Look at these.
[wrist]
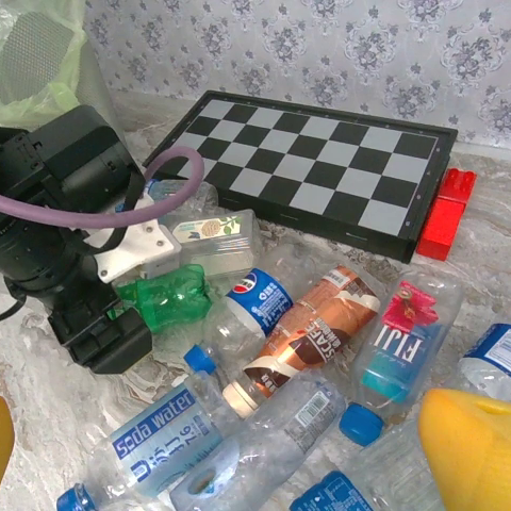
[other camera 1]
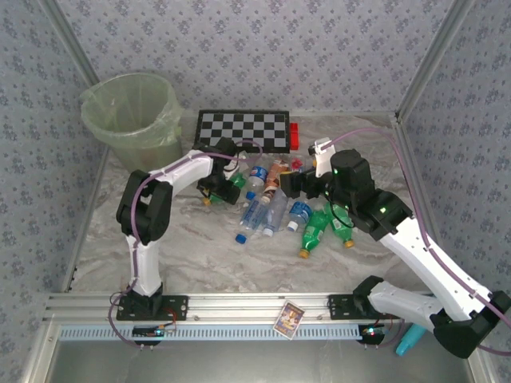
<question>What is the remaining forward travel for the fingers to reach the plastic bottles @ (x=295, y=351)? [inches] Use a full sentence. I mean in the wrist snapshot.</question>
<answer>Moving straight along its axis, the tool tip reaches the level of the plastic bottles @ (x=295, y=351) after 8.9 inches.</answer>
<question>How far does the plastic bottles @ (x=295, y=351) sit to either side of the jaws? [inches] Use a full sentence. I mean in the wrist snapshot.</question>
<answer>Laterally, the plastic bottles @ (x=295, y=351) lies away from the gripper tips by 2.9 inches right.</answer>
